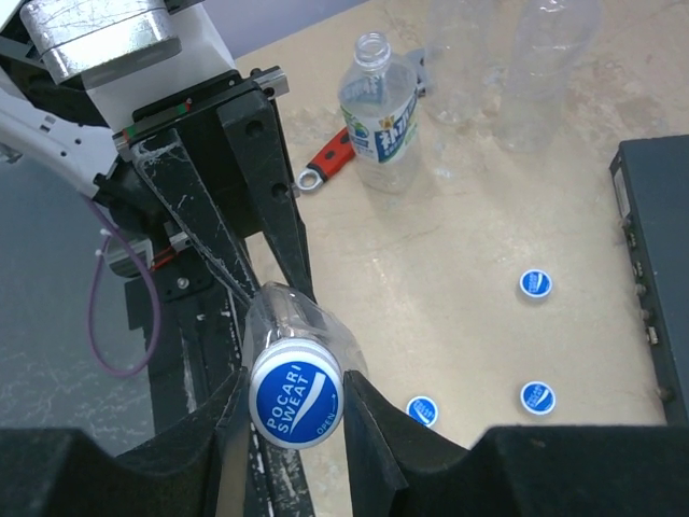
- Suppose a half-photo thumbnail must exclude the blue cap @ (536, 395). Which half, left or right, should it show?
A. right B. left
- B
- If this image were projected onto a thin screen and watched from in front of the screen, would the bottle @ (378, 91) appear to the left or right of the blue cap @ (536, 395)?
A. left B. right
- A
